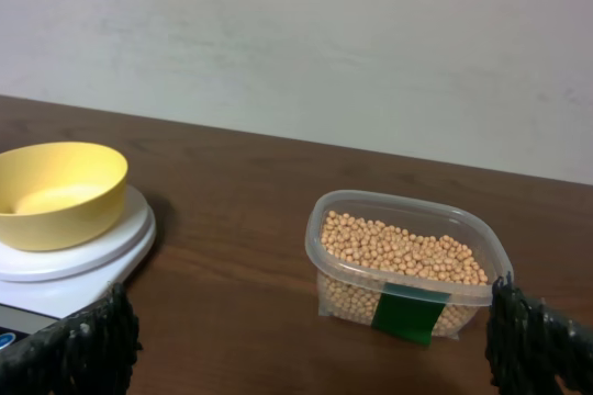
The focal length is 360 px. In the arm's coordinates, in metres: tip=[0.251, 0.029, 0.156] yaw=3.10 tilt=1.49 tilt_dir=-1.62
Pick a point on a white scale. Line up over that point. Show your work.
White scale: at (24, 289)
Where the gripper would land: below the picture
Error right in the picture ≈ -0.197 m
Error up in the picture ≈ 0.126 m
Picture right, in the arm's axes = (cos(yaw), sin(yaw)) = (cos(3.10), sin(3.10)) = (-0.999, 0.042)
Picture up, in the arm's axes = (-sin(yaw), cos(yaw)) = (-0.042, -0.999)
Move = error right × picture right + error up × picture up = -0.197 × (-0.999, 0.042) + 0.126 × (-0.042, -0.999) = (0.192, -0.134) m
Goal = tip + move = (0.251, 0.029) + (0.192, -0.134) = (0.443, -0.105) m
Distance to move = √(0.192² + (-0.134)²) = 0.234 m
Lined up to begin with (within 0.02 m)? 0.234 ≥ 0.02, so no
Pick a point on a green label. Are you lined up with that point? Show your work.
Green label: at (407, 316)
Where the gripper would land: below the picture
Error right in the picture ≈ 0.086 m
Error up in the picture ≈ 0.123 m
Picture right, in the arm's axes = (cos(yaw), sin(yaw)) = (cos(3.10), sin(3.10)) = (-0.999, 0.042)
Picture up, in the arm's axes = (-sin(yaw), cos(yaw)) = (-0.042, -0.999)
Move = error right × picture right + error up × picture up = 0.086 × (-0.999, 0.042) + 0.123 × (-0.042, -0.999) = (-0.091, -0.119) m
Goal = tip + move = (0.251, 0.029) + (-0.091, -0.119) = (0.160, -0.090) m
Distance to move = √((-0.091)² + (-0.119)²) = 0.150 m
Lined up (within 0.02 m)? 0.150 ≥ 0.02, so no
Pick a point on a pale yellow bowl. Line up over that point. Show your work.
Pale yellow bowl: at (41, 192)
Where the gripper would land: below the picture
Error right in the picture ≈ -0.230 m
Error up in the picture ≈ 0.209 m
Picture right, in the arm's axes = (cos(yaw), sin(yaw)) = (cos(3.10), sin(3.10)) = (-0.999, 0.042)
Picture up, in the arm's axes = (-sin(yaw), cos(yaw)) = (-0.042, -0.999)
Move = error right × picture right + error up × picture up = -0.230 × (-0.999, 0.042) + 0.209 × (-0.042, -0.999) = (0.221, -0.218) m
Goal = tip + move = (0.251, 0.029) + (0.221, -0.218) = (0.472, -0.189) m
Distance to move = √(0.221² + (-0.218)²) = 0.310 m
Lined up to begin with (within 0.02 m)? 0.310 ≥ 0.02, so no
